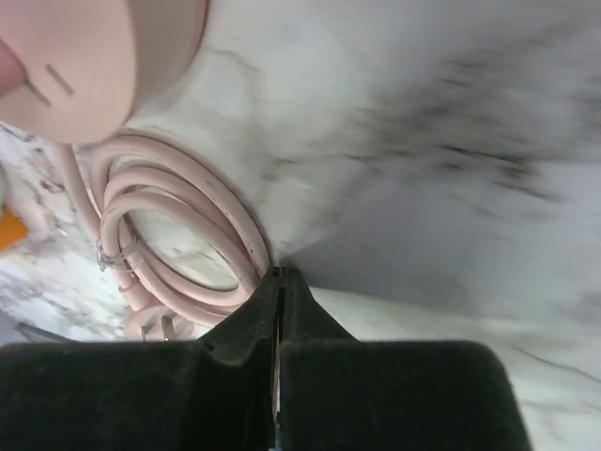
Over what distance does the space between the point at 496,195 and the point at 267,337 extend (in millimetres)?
63

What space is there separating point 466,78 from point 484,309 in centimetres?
7.2

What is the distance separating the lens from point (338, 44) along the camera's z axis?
8.2 centimetres

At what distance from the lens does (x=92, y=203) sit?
185mm

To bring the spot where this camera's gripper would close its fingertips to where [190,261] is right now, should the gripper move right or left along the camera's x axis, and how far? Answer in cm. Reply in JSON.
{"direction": "left", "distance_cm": 5.0}

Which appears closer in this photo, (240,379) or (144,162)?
(240,379)

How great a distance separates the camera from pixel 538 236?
90 mm

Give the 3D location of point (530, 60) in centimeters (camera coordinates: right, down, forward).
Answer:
(4.2, -3.1, 6.8)

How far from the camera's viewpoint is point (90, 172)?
0.16m

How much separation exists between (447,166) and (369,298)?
0.06 metres

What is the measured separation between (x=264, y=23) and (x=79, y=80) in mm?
46

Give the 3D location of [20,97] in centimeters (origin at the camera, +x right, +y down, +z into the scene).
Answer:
(-7.9, -3.7, 10.2)

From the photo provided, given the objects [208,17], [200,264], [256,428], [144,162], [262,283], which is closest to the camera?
[256,428]

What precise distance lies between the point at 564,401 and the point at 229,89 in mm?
150

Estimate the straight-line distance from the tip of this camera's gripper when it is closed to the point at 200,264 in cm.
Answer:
5.4

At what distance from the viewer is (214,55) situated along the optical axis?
0.10m

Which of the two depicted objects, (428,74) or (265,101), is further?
(265,101)

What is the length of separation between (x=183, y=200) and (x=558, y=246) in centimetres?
12.2

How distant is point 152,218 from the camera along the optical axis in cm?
17.2

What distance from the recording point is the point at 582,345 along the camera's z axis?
0.11m

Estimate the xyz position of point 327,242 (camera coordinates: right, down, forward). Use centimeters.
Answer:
(0.8, 0.5, 12.7)

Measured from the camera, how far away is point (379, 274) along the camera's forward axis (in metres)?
0.13

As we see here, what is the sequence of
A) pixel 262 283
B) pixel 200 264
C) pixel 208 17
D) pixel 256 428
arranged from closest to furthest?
pixel 256 428
pixel 208 17
pixel 262 283
pixel 200 264

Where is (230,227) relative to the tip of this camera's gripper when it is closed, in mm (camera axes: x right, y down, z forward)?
(-22, -20, -7)

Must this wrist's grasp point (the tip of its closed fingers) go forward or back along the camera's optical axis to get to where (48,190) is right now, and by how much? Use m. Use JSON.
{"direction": "forward", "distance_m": 0.059}

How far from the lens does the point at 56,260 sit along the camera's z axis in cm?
29.0

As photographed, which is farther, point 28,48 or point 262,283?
point 262,283
